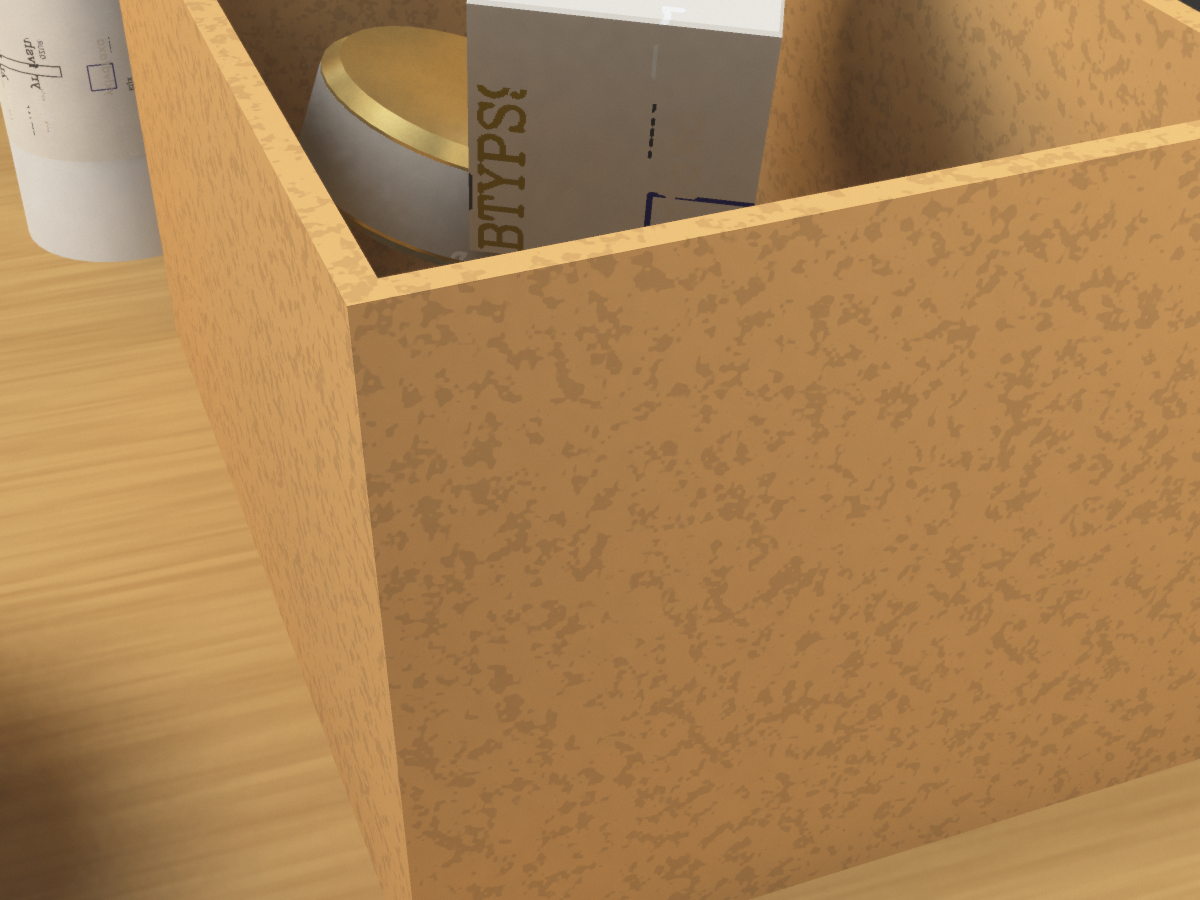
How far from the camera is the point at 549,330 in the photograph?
0.304 metres

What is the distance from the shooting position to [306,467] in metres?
0.375

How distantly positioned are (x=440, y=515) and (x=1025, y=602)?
139 millimetres

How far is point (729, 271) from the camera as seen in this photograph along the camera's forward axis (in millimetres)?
311

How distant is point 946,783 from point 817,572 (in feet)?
0.264

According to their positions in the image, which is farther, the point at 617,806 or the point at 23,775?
the point at 23,775

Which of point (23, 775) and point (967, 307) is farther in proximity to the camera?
point (23, 775)

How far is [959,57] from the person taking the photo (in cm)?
46.8

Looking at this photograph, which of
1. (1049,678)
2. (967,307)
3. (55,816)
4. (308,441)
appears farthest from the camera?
(55,816)

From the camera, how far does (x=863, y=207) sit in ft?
1.030

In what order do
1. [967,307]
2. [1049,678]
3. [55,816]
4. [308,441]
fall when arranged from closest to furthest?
[967,307] < [308,441] < [1049,678] < [55,816]

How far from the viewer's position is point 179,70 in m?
0.438

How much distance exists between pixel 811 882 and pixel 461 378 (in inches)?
6.65

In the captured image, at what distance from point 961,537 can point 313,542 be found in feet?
0.452

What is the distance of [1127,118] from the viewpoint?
40.6 cm

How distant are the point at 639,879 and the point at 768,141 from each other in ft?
0.938

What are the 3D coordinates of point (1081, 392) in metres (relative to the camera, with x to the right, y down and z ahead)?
(0.095, -0.011, 0.358)

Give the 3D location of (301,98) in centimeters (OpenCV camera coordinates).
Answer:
(-9.6, -11.3, 58.0)

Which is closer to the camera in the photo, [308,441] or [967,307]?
[967,307]

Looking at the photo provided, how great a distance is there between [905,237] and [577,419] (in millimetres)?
67

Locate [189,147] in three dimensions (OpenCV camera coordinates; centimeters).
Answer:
(-10.3, -7.6, 45.4)

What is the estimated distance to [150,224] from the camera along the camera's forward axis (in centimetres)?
65.3

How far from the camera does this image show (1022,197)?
0.326m
